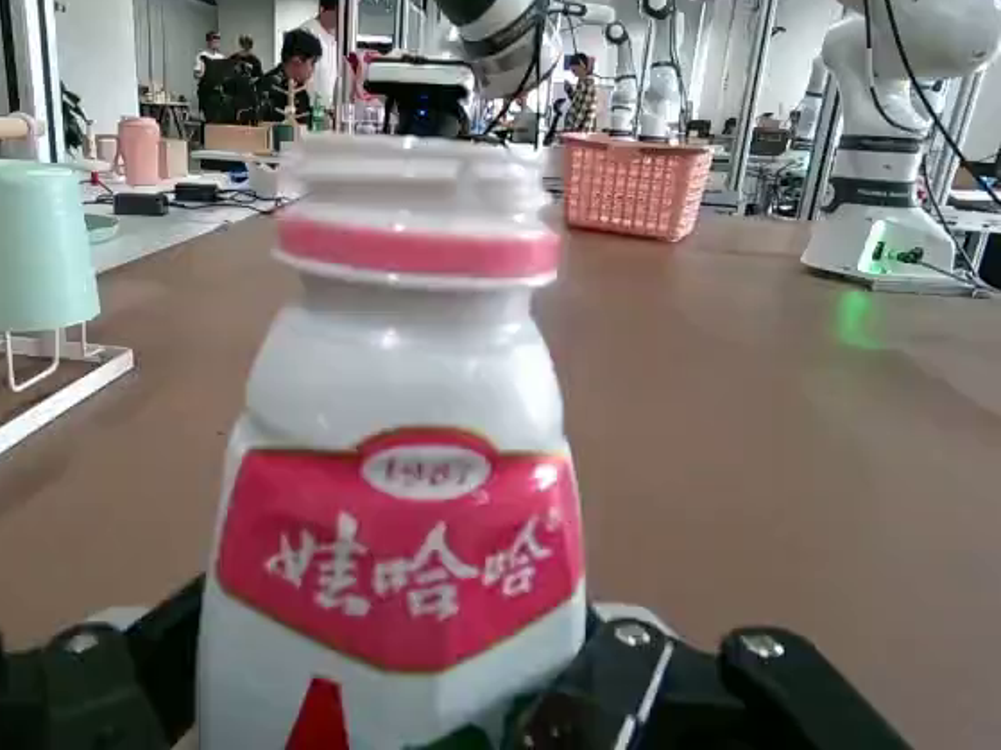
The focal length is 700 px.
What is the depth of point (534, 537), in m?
0.091
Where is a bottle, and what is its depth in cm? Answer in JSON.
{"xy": [394, 580], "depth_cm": 8.3}
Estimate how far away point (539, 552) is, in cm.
9.2
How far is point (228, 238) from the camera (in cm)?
103.3
